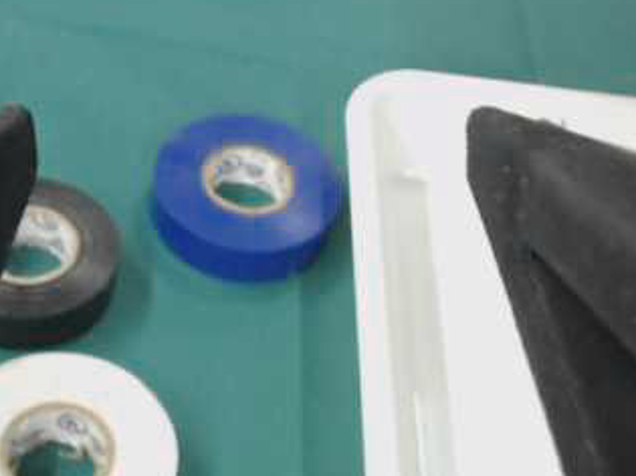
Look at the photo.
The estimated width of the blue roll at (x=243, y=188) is 7.1 centimetres.
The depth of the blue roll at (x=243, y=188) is 50.8 centimetres.
